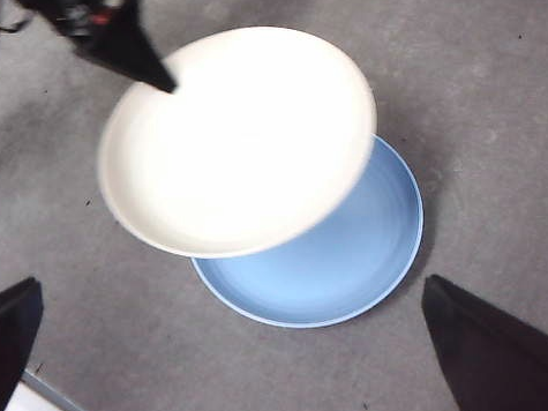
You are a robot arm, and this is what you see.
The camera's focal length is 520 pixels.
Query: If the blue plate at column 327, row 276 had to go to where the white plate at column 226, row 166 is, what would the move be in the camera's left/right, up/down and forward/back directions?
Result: Left: 8.2 cm, up: 9.0 cm and back: 3.9 cm
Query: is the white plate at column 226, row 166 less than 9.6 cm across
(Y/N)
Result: N
